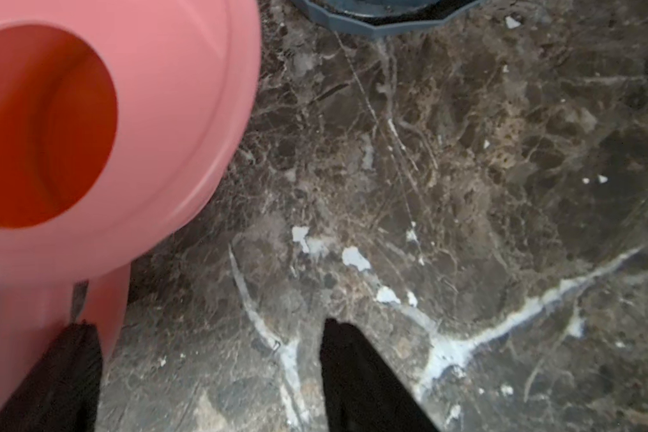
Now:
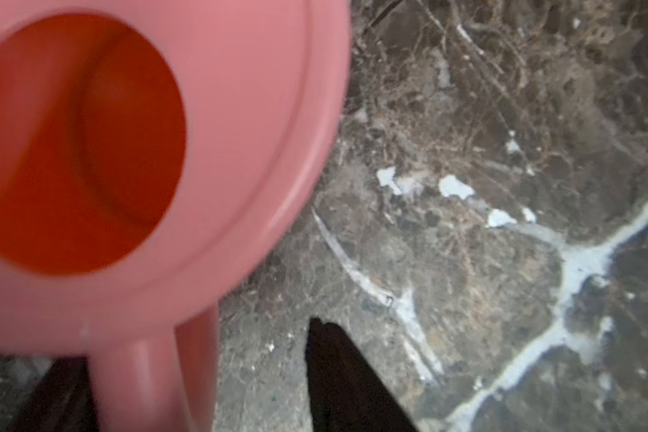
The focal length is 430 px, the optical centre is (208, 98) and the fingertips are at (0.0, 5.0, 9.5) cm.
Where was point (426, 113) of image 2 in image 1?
[345, 187]
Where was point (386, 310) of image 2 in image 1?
[272, 353]
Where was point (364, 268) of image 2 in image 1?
[262, 311]
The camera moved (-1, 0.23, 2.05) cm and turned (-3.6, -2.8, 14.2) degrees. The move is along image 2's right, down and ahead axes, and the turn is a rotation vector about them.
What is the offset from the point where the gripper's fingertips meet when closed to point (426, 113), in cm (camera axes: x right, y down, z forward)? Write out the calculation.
In image 1: (345, 187)
Lens distortion: small
Without the rotation = (345, 187) rotated by (3.6, 2.8, -14.2) degrees = (382, 122)
Disparity in x = 382 − 426 = -44 px
Pixels from centre = 382 − 208 = 174 px
Depth = (focal length × move right − pixels from centre × move ahead) ÷ disparity = (430 × (-1) − 174 × 2.05) ÷ (-44) = (-430 − 356.7) ÷ (-44) = -786.7 ÷ (-44) = 17.9 cm
Right of the camera = (x − centre x) × depth ÷ focal length = (426 − 208) × 17.9 ÷ 430 = 9.1 cm
Down from the camera = (y − centre y) × depth ÷ focal length = (113 − 98) × 17.9 ÷ 430 = 0.6 cm
From the fingertips = (right, down, depth) − fingertips = (9.1, 0.6, 17.9) − (0.0, 5.0, 9.5) = (9.1, -4.4, 8.4) cm
Between the fingers? no
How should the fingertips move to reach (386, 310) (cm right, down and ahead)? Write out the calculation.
In image 1: (272, 353)
Lens distortion: small, but non-square pixels can throw off triangulation
Depth ≈ 16.4 cm
Right of the camera ≈ 6.8 cm
Down from the camera ≈ 7.6 cm
From the fingertips = (right, down, depth) − fingertips = (6.8, 7.6, 16.4) − (0.0, 5.0, 9.5) = (6.8, 2.6, 6.9) cm
Between the fingers? no
